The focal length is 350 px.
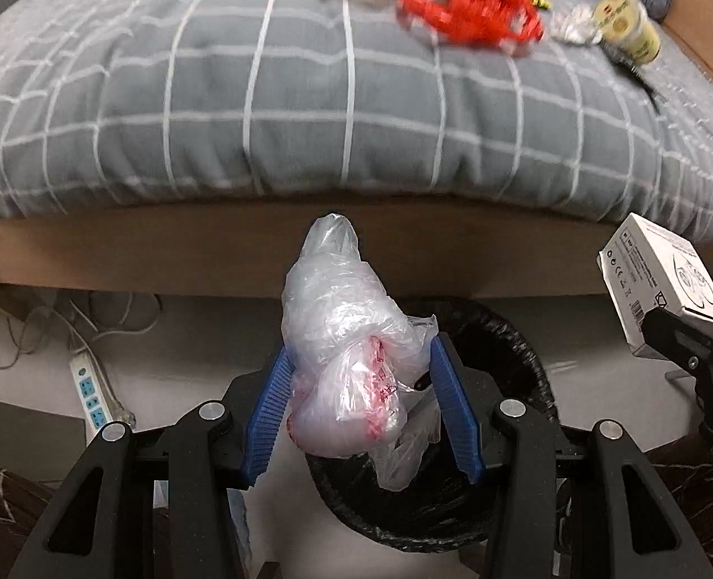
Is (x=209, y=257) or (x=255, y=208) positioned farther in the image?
(x=209, y=257)

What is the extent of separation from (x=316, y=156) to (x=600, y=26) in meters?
0.393

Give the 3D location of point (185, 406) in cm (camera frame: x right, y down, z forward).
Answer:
(-30.3, 21.3, 53.5)

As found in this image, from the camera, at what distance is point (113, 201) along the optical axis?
172mm

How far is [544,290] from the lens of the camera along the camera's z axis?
0.383 meters

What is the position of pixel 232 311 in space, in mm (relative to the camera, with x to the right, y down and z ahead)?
(-228, 42, 608)

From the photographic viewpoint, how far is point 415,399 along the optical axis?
0.411 ft

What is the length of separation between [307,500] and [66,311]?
1.976 feet

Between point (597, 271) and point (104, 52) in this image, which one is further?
point (597, 271)

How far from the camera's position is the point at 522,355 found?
0.368 m

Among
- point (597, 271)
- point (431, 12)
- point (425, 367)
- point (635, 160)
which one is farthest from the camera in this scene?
point (597, 271)

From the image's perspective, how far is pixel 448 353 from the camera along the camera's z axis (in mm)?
103

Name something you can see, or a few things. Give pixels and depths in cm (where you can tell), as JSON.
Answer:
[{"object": "grey checked bed", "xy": [308, 120], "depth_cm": 14.6}, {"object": "crumpled clear plastic bag", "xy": [344, 344]}, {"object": "black-lined trash bin", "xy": [498, 344], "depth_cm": 37.9}, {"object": "power strip", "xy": [92, 389], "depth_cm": 48.8}]

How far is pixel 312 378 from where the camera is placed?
102mm

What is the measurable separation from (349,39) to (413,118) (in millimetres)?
56

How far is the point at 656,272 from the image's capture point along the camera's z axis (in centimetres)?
12.1

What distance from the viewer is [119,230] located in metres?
0.230

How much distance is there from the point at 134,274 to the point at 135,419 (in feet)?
1.242
